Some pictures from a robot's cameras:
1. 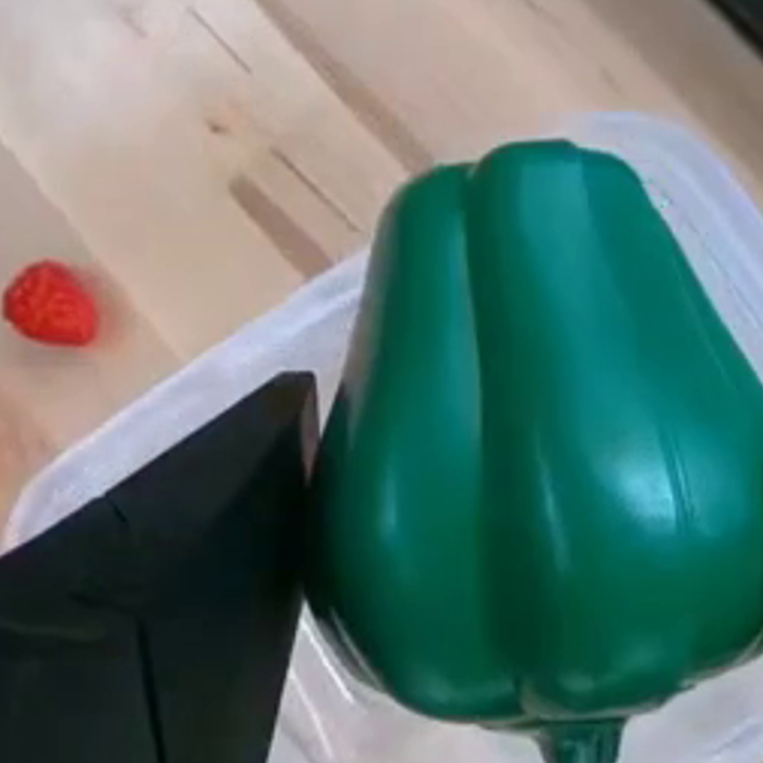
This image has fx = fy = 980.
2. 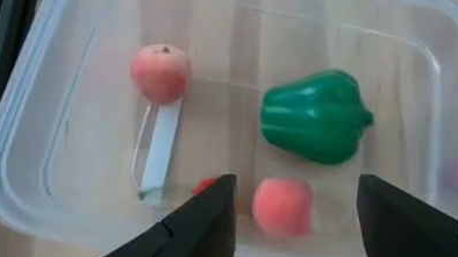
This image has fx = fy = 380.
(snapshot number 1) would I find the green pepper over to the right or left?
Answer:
right
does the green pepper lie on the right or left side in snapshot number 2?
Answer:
right
